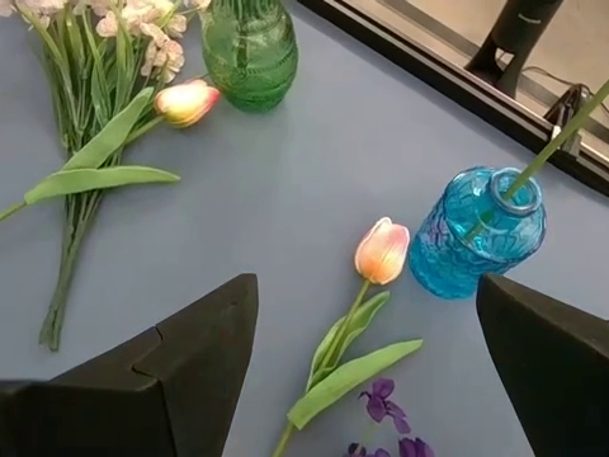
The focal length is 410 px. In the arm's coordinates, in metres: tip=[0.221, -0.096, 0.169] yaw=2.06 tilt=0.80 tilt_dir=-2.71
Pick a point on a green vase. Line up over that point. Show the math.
Green vase: pixel (249, 38)
Spot straight below the gripper: (340, 366)
Error right in the image ≈ -0.067 m
Error up in the image ≈ 0.209 m
Image right, in the arm's axes = (cos(yaw), sin(yaw)) = (cos(2.06), sin(2.06)) = (-0.470, 0.883)
Image up, in the arm's axes = (-sin(yaw), cos(yaw)) = (-0.883, -0.470)
Move = error right × image right + error up × image up = -0.067 × (-0.470, 0.883) + 0.209 × (-0.883, -0.470) = (-0.153, -0.157) m
Target = tip + move = (0.221, -0.096) + (-0.153, -0.157) = (0.068, -0.253) m
Distance to move = √((-0.153)² + (-0.157)²) = 0.219 m
Lined up to begin with (within 0.02 m)? 0.219 ≥ 0.02, so no
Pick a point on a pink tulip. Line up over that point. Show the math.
Pink tulip: pixel (385, 243)
Spot straight below the gripper: (340, 366)
Error right in the image ≈ 0.030 m
Error up in the image ≈ 0.080 m
Image right, in the arm's axes = (cos(yaw), sin(yaw)) = (cos(2.06), sin(2.06)) = (-0.470, 0.883)
Image up, in the arm's axes = (-sin(yaw), cos(yaw)) = (-0.883, -0.470)
Move = error right × image right + error up × image up = 0.030 × (-0.470, 0.883) + 0.080 × (-0.883, -0.470) = (-0.085, -0.011) m
Target = tip + move = (0.221, -0.096) + (-0.085, -0.011) = (0.136, -0.107) m
Distance to move = √((-0.085)² + (-0.011)²) = 0.086 m
Lined up to begin with (within 0.02 m)? 0.086 ≥ 0.02, so no
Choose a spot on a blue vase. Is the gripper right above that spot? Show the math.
Blue vase: pixel (449, 259)
Spot straight below the gripper: (340, 366)
Error right in the image ≈ 0.067 m
Error up in the image ≈ 0.060 m
Image right, in the arm's axes = (cos(yaw), sin(yaw)) = (cos(2.06), sin(2.06)) = (-0.470, 0.883)
Image up, in the arm's axes = (-sin(yaw), cos(yaw)) = (-0.883, -0.470)
Move = error right × image right + error up × image up = 0.067 × (-0.470, 0.883) + 0.060 × (-0.883, -0.470) = (-0.084, 0.031) m
Target = tip + move = (0.221, -0.096) + (-0.084, 0.031) = (0.137, -0.065) m
Distance to move = √((-0.084)² + 0.031²) = 0.090 m
Lined up (within 0.02 m)? 0.090 ≥ 0.02, so no
